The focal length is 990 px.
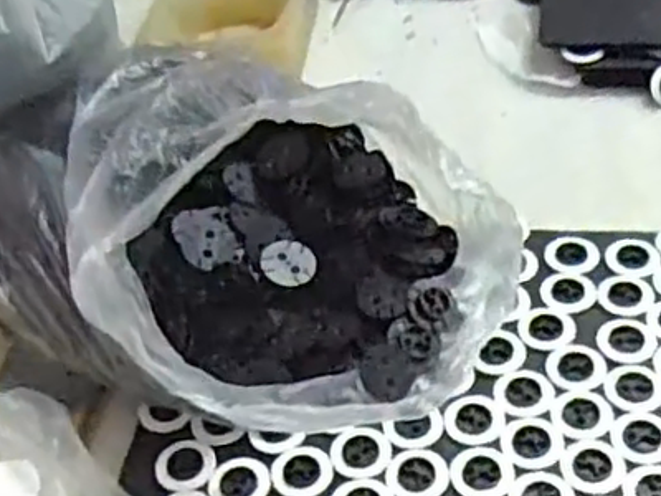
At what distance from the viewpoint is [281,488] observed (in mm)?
441

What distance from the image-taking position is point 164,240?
49.9 centimetres

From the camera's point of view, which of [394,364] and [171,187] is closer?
[171,187]

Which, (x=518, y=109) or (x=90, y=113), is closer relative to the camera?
(x=90, y=113)

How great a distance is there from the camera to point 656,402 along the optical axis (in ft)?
1.501

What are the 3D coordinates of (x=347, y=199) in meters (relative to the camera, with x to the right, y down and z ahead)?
(0.009, -0.026, 0.534)

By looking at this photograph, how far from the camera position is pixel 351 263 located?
1.681 feet

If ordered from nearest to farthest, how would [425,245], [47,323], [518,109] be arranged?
[47,323] < [425,245] < [518,109]

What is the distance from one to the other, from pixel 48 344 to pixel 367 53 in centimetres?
34.2

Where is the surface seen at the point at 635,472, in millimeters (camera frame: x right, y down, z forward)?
(135, 99, 433)

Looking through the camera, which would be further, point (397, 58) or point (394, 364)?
point (397, 58)

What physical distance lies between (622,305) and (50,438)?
28.6 cm

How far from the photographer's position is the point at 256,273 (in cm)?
50.1

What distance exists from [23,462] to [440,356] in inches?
7.87

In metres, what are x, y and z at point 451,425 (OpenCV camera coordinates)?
(0.057, 0.083, 0.459)

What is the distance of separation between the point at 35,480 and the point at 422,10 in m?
0.466

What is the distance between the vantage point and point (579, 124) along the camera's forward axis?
2.040 ft

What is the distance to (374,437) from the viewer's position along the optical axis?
17.98 inches

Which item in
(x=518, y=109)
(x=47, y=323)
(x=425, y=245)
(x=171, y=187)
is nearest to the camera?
(x=171, y=187)

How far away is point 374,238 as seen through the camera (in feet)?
1.708

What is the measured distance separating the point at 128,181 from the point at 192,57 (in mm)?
134

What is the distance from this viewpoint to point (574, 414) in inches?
18.01

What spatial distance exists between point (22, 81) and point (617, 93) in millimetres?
366
